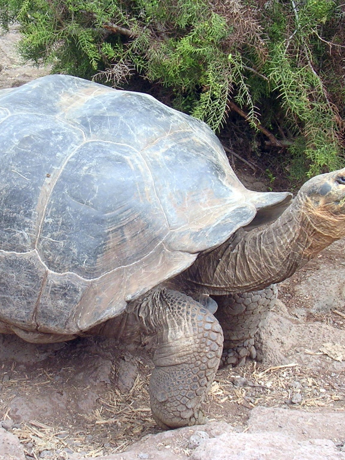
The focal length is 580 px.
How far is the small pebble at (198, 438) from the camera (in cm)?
258.4
